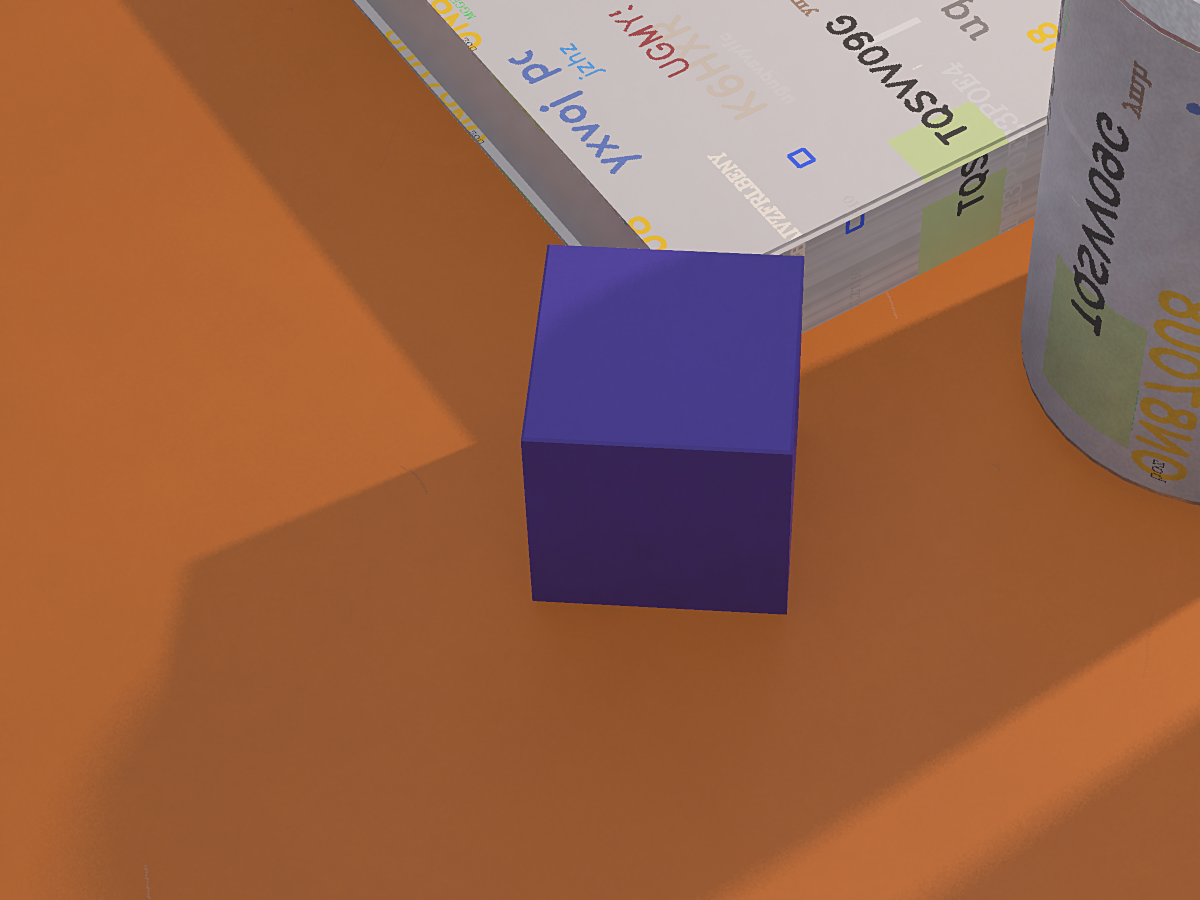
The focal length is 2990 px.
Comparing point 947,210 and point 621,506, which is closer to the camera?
point 621,506

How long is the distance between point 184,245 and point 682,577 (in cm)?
12.9

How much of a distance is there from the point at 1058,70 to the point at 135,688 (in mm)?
185

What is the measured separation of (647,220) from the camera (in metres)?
0.54

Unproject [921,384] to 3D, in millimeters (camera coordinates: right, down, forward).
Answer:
(58, -12, 543)

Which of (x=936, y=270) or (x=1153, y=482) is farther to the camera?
(x=936, y=270)

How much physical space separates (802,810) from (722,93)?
0.14 metres

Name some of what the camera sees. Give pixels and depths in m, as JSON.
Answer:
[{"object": "block", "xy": [663, 428], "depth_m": 0.481}]

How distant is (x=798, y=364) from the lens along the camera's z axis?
495 millimetres

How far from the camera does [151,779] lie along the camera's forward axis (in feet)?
1.61

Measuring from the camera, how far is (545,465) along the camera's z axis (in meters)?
0.48

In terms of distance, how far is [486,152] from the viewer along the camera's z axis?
1.914ft

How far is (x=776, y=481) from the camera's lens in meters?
0.48

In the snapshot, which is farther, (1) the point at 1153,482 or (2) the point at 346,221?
(2) the point at 346,221

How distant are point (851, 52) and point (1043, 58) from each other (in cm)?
3.6

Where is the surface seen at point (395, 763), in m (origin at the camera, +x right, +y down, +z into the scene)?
(-0.034, 0.052, 0.493)

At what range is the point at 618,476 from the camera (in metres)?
0.48

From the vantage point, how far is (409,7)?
0.59 m
